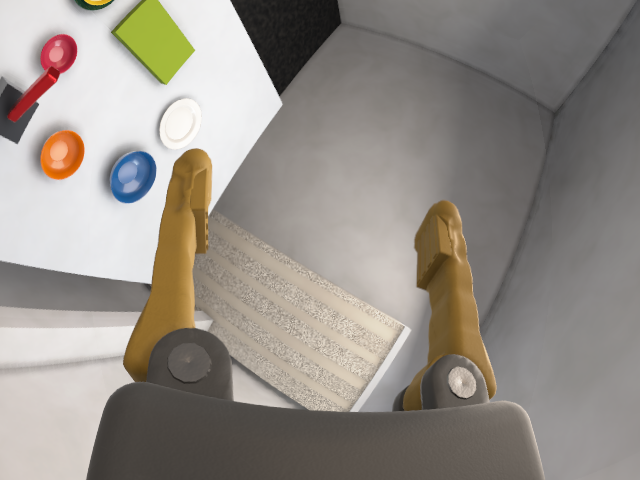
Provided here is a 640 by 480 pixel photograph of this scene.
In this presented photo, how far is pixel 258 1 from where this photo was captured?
1.60 metres

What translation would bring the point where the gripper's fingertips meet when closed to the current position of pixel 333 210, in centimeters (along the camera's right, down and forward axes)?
(10.0, -20.2, 207.6)

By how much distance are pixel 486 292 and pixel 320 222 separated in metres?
1.35

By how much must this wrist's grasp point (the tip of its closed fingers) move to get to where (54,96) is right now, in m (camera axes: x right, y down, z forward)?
(-0.666, -0.340, 0.328)

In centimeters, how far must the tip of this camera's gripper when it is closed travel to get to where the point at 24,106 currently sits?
56.3

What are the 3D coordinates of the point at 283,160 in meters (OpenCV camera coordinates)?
(-0.302, -0.658, 2.371)

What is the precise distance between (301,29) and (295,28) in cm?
9.7

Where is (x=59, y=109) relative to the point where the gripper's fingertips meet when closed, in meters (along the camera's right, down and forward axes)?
(-0.670, -0.315, 0.360)

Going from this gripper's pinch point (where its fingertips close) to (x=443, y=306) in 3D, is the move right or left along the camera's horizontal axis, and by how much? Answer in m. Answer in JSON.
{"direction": "right", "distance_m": 0.041}

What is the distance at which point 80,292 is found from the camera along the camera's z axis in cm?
119.8

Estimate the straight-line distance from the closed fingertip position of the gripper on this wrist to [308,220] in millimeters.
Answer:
2101

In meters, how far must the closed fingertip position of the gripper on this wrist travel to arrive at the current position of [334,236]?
2.04

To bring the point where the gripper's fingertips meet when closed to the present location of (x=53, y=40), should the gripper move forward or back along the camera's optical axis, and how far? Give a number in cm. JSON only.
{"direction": "forward", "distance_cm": 23.1}

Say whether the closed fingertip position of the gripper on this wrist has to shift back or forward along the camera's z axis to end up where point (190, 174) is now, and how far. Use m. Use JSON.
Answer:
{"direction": "back", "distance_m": 0.030}

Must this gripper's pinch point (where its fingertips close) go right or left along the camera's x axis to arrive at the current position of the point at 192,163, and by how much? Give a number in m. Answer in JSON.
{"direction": "left", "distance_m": 0.052}

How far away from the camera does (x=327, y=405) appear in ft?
4.90

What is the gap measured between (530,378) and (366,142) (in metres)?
1.99

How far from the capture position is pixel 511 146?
204.6cm

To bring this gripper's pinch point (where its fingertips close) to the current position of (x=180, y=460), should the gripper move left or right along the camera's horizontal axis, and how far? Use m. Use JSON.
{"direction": "left", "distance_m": 0.020}

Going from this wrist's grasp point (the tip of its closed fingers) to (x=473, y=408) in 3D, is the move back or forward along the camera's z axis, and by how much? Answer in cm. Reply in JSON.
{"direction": "back", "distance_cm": 8.7}
